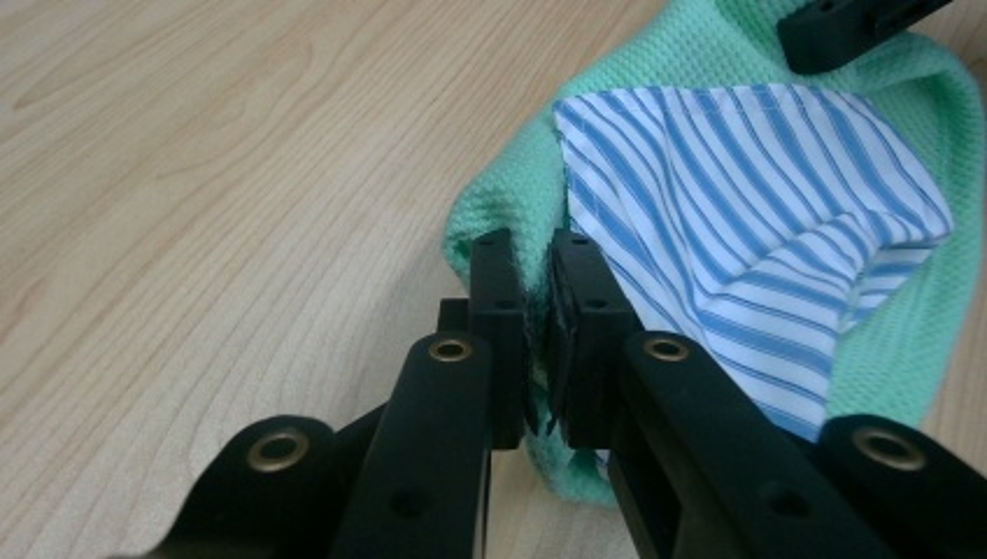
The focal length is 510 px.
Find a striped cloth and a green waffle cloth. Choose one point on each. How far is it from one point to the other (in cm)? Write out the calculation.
Striped cloth: at (760, 203), depth ≈ 14.0 cm
Green waffle cloth: at (708, 45), depth ≈ 13.9 cm
Offset across the image ≈ 4.6 cm
Depth offset = 14.0 − 13.9 = 0.1 cm
Straight-line distance = √(offset across the image² + depth offset²) = √(4.6² + 0.1²) = 4.6 cm
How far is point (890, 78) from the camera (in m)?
0.164
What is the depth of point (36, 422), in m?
0.132
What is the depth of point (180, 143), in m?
0.173
